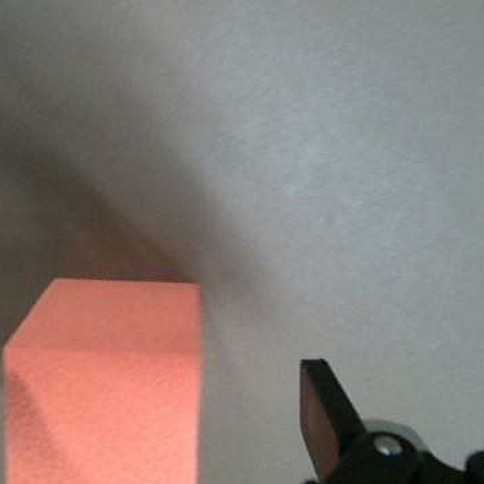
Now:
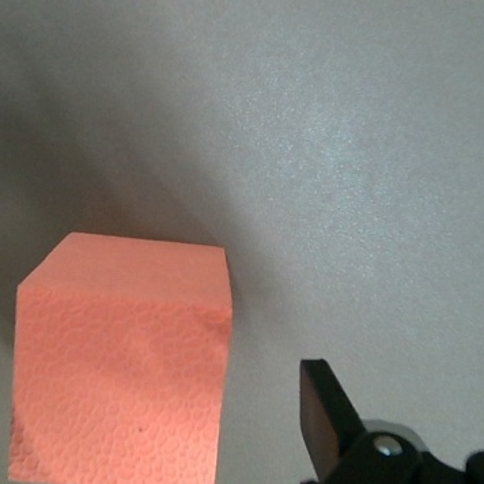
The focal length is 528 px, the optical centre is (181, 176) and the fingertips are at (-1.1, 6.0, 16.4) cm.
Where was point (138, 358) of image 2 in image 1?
[118, 405]
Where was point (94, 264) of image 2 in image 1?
[76, 315]
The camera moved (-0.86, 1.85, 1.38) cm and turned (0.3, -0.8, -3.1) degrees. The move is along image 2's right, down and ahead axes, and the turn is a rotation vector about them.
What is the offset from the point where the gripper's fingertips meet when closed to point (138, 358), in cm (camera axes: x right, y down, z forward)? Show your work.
In image 1: (118, 405)
Lens distortion: small
Corrected for the turn = (118, 405) rotated by (-0.3, 0.8, 3.1) degrees = (113, 404)
Disparity in y = 404 - 358 = 46 px
Pixels from centre = 404 - 176 = 228 px
Depth = (focal length * move down - pixels from centre * move ahead) / disparity = (528 * 1.85 - 228 * 1.38) / 46 = (976.8 - 314.64) / 46 = 662.16 / 46 = 14.4 cm
Right of the camera = (x - centre x) * depth / focal length = (138 - 181) * 14.4 / 528 = -1.2 cm
Down from the camera = (y - centre y) * depth / focal length = (358 - 176) * 14.4 / 528 = 5.0 cm
From the fingertips = (right, down, depth) - fingertips = (-1.2, 5.0, 14.4) - (-1.1, 6.0, 16.4) = (-0.1, -1.0, -2.0) cm
Between the fingers? maybe
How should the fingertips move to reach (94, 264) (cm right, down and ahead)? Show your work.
In image 1: (76, 315)
Lens distortion: small
Corrected for the turn = (76, 315) rotated by (-0.3, 0.8, 3.1) degrees = (76, 312)
Disparity in y = 312 - 264 = 48 px
Pixels from centre = 312 - 176 = 136 px
Depth = (focal length * move down - pixels from centre * move ahead) / disparity = (528 * 1.85 - 136 * 1.38) / 48 = (976.8 - 187.68) / 48 = 789.12 / 48 = 16.4 cm
Right of the camera = (x - centre x) * depth / focal length = (94 - 181) * 16.4 / 528 = -2.7 cm
Down from the camera = (y - centre y) * depth / focal length = (264 - 176) * 16.4 / 528 = 2.7 cm
From the fingertips = (right, down, depth) - fingertips = (-2.7, 2.7, 16.4) - (-1.1, 6.0, 16.4) = (-1.6, -3.3, 0.0) cm
Between the fingers? no
